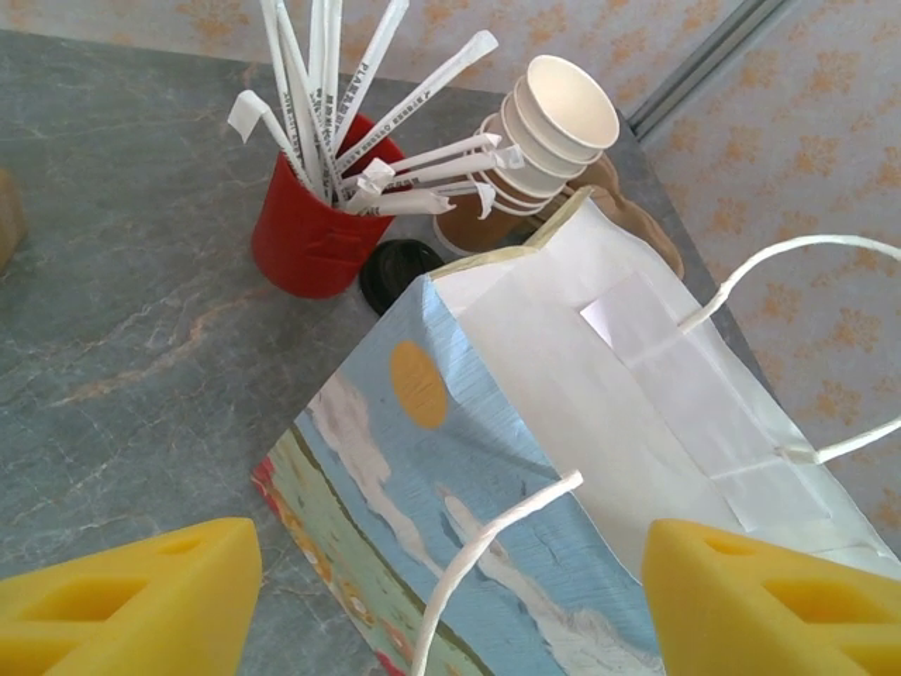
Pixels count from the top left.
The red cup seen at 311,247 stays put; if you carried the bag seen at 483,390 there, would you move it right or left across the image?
Left.

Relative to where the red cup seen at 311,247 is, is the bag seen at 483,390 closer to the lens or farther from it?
Closer.

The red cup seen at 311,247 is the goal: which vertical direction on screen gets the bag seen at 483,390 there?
Up.

